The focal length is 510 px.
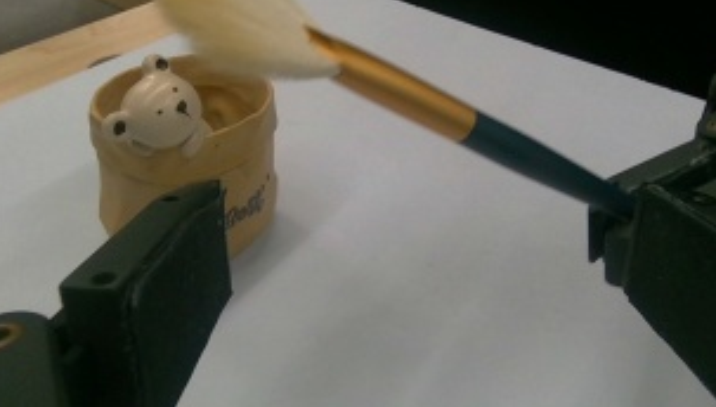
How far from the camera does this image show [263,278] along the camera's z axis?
253mm

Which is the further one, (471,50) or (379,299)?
(471,50)

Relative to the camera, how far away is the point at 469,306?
250 mm

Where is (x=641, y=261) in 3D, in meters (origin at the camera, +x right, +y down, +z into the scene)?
(0.056, 0.011, 0.098)

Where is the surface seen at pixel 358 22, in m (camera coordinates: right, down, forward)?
(0.000, -0.169, 0.480)

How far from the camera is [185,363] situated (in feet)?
0.277

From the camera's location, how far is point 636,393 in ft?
0.728

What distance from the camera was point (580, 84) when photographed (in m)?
0.431

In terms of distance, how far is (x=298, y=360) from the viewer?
0.222 meters

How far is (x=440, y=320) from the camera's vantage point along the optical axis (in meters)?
0.243

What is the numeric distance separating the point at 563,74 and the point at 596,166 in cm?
13.0

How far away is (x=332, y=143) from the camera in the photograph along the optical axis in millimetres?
338

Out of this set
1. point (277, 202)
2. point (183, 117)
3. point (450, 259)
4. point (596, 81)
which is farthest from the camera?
point (596, 81)

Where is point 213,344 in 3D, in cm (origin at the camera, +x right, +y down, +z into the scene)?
(-6.2, 6.1, 22.5)

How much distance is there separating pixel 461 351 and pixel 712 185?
5.17 inches

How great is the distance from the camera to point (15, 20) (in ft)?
6.149

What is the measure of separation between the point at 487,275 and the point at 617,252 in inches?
5.48

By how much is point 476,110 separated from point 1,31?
7.226 feet

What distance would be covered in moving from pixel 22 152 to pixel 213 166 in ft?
0.546

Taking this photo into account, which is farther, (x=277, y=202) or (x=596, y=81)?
(x=596, y=81)

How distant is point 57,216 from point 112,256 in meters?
0.230

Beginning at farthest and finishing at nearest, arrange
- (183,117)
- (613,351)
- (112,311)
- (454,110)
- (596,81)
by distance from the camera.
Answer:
1. (596,81)
2. (613,351)
3. (183,117)
4. (454,110)
5. (112,311)

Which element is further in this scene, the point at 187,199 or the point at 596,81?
the point at 596,81
